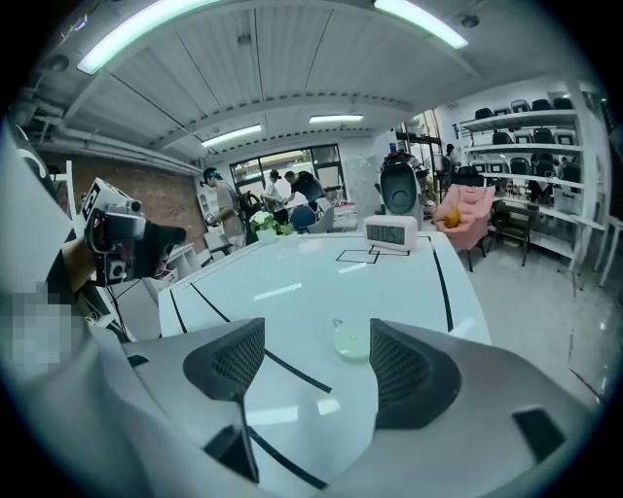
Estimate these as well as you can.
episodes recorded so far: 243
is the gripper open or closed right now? the gripper is open.
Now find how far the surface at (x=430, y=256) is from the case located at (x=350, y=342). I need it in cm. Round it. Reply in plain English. About 27 centimetres, straight-line.
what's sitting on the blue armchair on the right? the armchair is pink, with a yellowish thing on it.
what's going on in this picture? a gripper reaches over a white table with black lines, a small digital clock and a little round pale item on it, while a few people stand around in the workshop-like room behind.
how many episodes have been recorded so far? 243 episodes have been recorded so far.
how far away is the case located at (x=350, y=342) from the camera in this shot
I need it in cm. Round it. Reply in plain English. Roughly 15 centimetres from the viewpoint.
